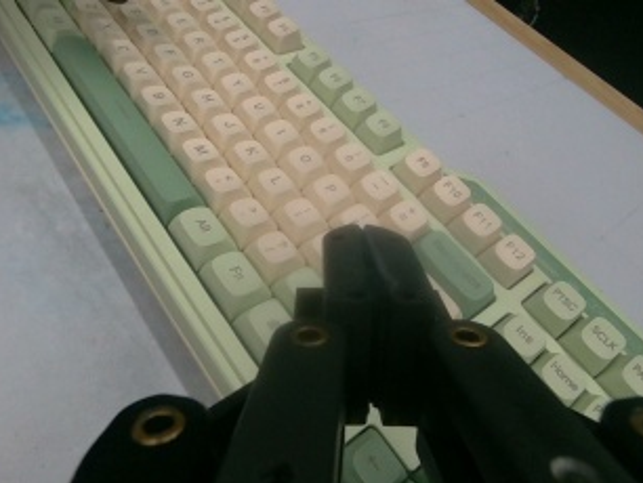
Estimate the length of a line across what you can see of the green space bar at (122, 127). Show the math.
Real span ≈ 1.6 cm
Edge pixels: (107, 137), (139, 116)
Span in the image = √((139 - 107)² + (137 - 116)²) = 38 px
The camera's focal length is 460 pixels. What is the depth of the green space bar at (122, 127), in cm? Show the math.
Depth = focal length × real span / span in the image = 460 × 1.6 / 38 = 19.4 cm
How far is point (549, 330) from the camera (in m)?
0.178
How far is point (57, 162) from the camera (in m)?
0.205
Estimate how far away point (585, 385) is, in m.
0.161
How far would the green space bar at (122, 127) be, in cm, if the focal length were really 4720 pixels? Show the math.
Depth = focal length × real span / span in the image = 4720 × 1.6 / 38 = 198.7 cm
